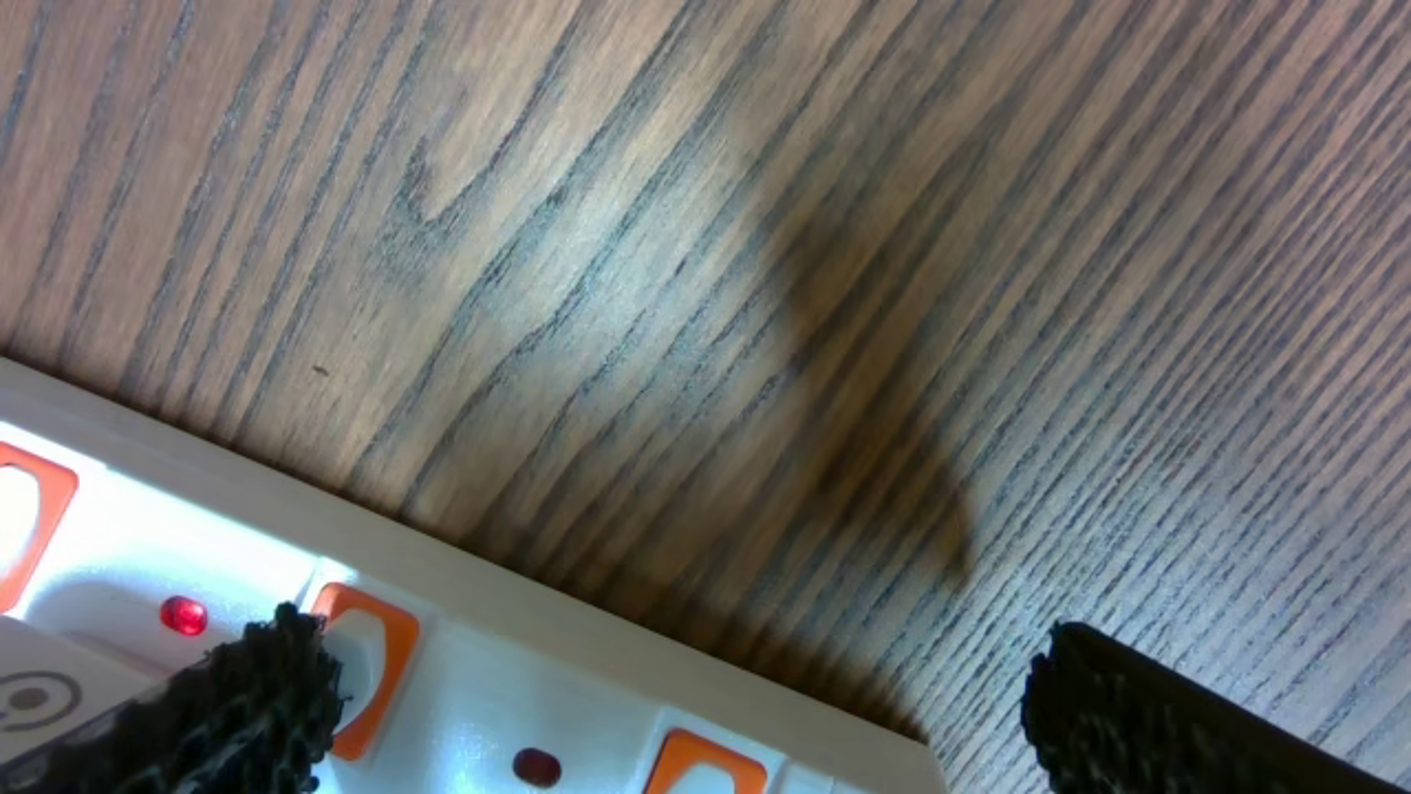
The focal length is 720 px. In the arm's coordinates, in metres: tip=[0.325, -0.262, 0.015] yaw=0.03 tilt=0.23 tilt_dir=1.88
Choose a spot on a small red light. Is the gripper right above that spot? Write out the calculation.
Small red light: pixel (184, 614)
Where the gripper would land: (708, 574)
Error right in the picture ≈ -0.073 m
Error up in the picture ≈ 0.002 m
Picture right, in the arm's axes = (cos(yaw), sin(yaw)) = (cos(0.03), sin(0.03)) = (1.000, 0.030)
Picture up, in the arm's axes = (-sin(yaw), cos(yaw)) = (-0.030, 1.000)
Move = error right · picture right + error up · picture up = -0.073 · (1.000, 0.030) + 0.002 · (-0.030, 1.000) = (-0.073, 0.000) m
Goal = tip + move = (0.325, -0.262) + (-0.073, 0.000) = (0.252, -0.262) m
Length of the move = √((-0.073)² + 0.000²) = 0.073 m
Lined up (within 0.02 m)? 0.073 ≥ 0.02, so no
